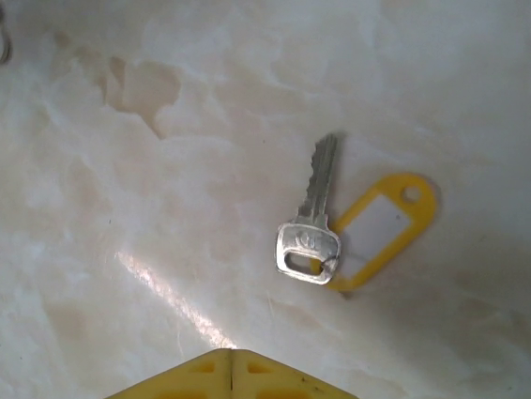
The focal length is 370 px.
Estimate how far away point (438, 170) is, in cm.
12.2
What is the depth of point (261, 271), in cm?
14.4
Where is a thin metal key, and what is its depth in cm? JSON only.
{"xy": [307, 237], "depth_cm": 13.8}
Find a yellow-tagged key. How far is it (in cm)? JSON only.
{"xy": [394, 211], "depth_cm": 12.6}
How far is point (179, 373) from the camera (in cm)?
7.7
